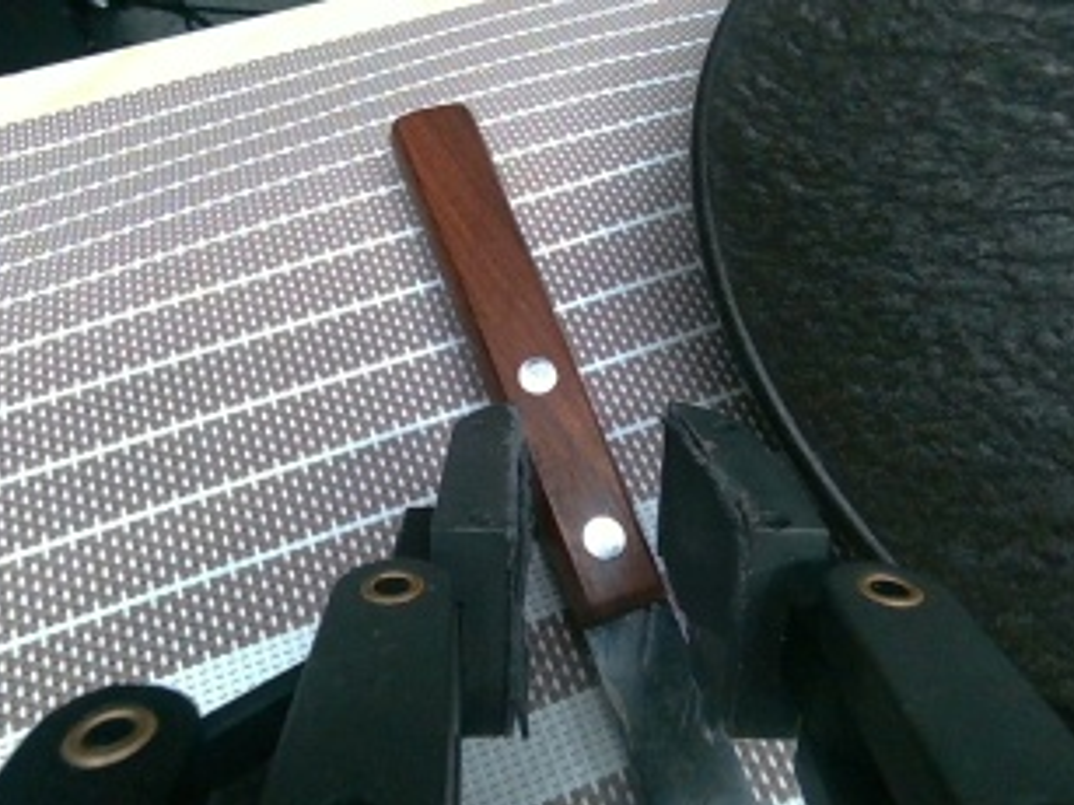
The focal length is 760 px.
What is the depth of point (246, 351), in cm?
12.8
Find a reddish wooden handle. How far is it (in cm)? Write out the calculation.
Position in the image: (505, 306)
Opposite edges: (486, 375), (564, 345)
Apparent size = √((564 − 486)² + (375 − 345)²) = 84 px
True size ≈ 1.1 cm
Distance from the camera = focal length × true size ÷ apparent size = 760 × 1.1 ÷ 84 = 10.0 cm
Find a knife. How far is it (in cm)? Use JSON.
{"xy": [701, 803], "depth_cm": 8.3}
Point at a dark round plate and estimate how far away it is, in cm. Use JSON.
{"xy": [984, 166], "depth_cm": 13.3}
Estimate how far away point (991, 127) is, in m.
0.136
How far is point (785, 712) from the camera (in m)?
0.075
